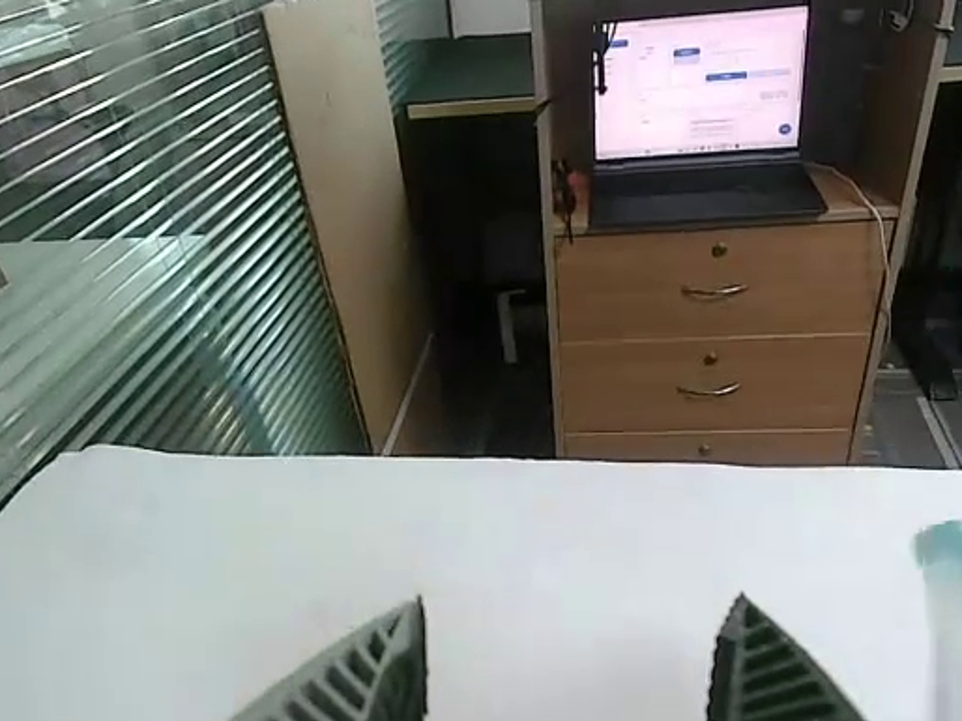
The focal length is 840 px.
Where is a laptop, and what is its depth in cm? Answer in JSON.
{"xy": [700, 92], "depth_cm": 133.5}
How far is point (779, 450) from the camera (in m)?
1.455
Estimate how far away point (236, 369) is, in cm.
102.2
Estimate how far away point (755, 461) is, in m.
1.474
